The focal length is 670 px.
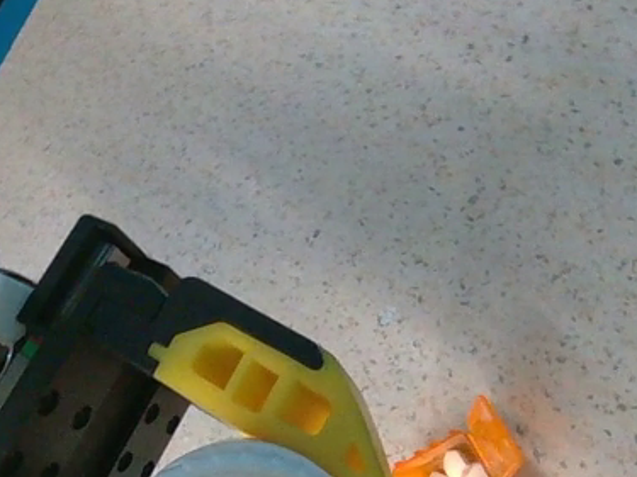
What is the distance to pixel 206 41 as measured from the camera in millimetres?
460

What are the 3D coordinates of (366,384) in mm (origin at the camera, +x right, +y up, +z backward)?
(23, -73, -335)

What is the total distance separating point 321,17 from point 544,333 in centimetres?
23.1

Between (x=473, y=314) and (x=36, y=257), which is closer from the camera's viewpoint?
(x=473, y=314)

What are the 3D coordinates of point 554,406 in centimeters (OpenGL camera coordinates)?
(9.9, -7.2, -29.3)

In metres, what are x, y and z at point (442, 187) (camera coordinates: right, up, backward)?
(0.061, 0.025, -0.346)

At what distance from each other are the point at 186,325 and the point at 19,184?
42.6 cm

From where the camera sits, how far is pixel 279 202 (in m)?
0.392

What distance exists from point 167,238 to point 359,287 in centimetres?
14.3

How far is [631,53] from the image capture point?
12.65 inches

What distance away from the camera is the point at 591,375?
289 mm

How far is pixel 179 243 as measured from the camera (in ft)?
1.382

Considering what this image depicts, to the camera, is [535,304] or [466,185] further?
[466,185]

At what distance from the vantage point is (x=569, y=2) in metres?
0.342

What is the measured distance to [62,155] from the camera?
0.508m

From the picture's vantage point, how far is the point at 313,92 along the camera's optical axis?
0.403 m

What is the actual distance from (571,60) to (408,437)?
0.194 metres

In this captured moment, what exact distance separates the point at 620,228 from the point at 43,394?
9.72 inches

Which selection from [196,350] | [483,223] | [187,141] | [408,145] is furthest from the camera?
[187,141]

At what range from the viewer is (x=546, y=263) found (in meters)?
0.311

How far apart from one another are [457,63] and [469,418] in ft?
0.611

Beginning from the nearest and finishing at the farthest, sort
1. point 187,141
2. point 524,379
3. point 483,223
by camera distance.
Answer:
1. point 524,379
2. point 483,223
3. point 187,141

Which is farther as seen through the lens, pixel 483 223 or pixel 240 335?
pixel 483 223
